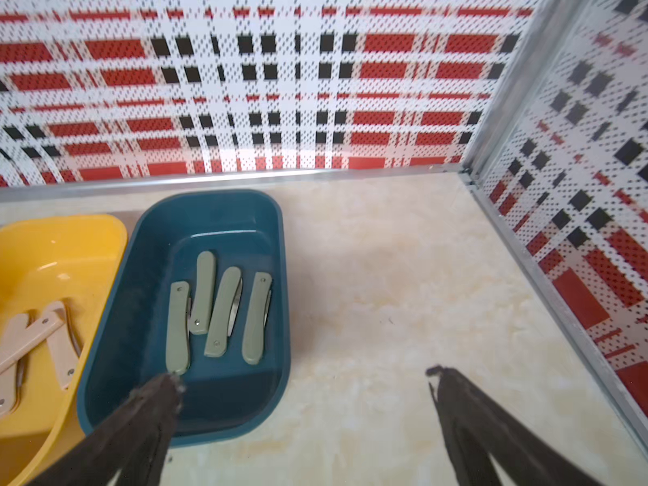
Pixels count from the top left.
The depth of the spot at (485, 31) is fifteen inches.
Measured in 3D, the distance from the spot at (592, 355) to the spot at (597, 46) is thirteen inches.
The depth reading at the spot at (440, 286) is fourteen inches.
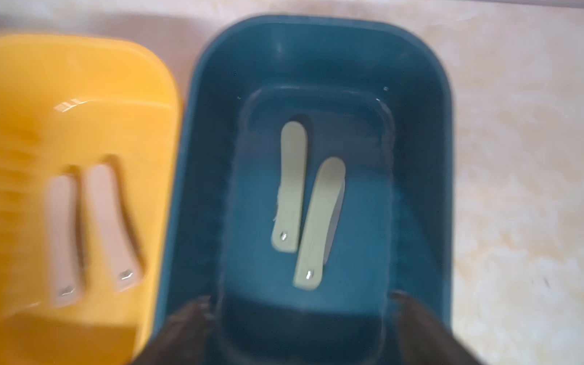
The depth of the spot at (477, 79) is eight inches.
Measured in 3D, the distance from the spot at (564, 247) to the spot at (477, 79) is six inches.
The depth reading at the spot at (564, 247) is eight inches.
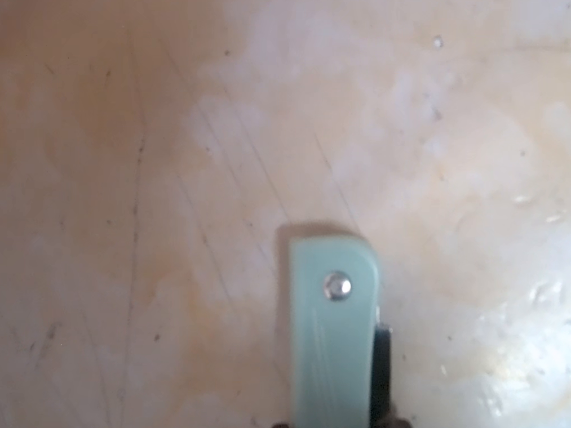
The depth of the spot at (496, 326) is three inches.
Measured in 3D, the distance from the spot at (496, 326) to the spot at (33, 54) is five inches.
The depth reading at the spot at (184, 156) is four inches.
